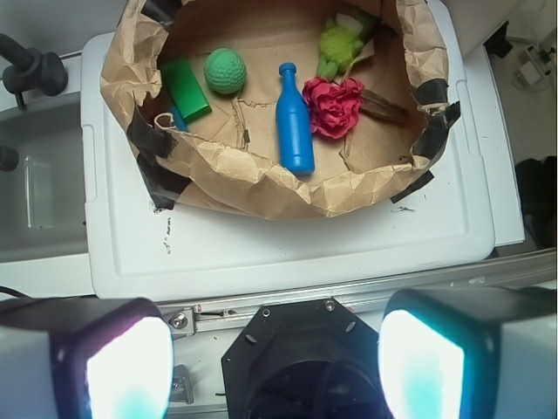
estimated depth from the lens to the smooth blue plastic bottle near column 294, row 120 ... 267 millimetres
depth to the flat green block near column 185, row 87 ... 284 millimetres
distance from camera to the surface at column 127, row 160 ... 293 millimetres
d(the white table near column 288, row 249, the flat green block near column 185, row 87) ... 191 millimetres
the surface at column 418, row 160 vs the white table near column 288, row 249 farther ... the white table near column 288, row 249
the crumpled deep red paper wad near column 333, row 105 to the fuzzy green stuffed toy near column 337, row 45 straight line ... 66 millimetres
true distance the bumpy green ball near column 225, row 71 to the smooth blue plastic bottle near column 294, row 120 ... 81 millimetres
